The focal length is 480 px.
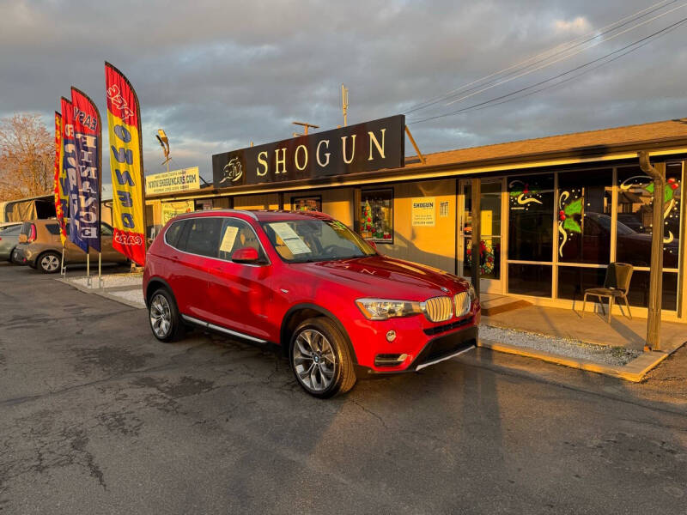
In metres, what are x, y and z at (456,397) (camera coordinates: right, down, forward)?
(1.07, 1.33, 4.50)

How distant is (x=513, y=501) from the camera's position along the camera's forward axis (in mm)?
2818

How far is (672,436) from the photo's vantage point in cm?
368

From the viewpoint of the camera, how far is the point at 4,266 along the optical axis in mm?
19078

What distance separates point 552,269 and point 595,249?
2.82 feet

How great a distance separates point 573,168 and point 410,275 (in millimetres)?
5198

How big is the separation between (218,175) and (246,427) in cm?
1202

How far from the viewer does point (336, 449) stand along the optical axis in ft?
11.4

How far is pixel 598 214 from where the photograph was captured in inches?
329

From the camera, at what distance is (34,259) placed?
51.9ft

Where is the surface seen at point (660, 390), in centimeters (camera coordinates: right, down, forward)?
(313, 131, 470)

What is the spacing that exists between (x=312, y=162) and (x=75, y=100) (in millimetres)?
6771

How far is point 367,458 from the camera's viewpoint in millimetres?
3350

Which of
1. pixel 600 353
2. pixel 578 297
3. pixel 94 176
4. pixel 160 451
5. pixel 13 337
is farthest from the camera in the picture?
pixel 94 176

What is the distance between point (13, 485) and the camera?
301cm

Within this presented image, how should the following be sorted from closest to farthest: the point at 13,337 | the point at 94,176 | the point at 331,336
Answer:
the point at 331,336
the point at 13,337
the point at 94,176

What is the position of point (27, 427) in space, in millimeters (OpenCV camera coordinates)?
(-2562, 1384, 3861)

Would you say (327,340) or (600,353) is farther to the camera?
(600,353)

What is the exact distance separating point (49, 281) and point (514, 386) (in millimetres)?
13942

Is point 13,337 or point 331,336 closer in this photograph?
point 331,336

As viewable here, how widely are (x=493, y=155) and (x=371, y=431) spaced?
20.8 ft

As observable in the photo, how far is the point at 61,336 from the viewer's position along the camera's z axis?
7.06m

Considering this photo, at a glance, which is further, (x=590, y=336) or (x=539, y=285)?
(x=539, y=285)
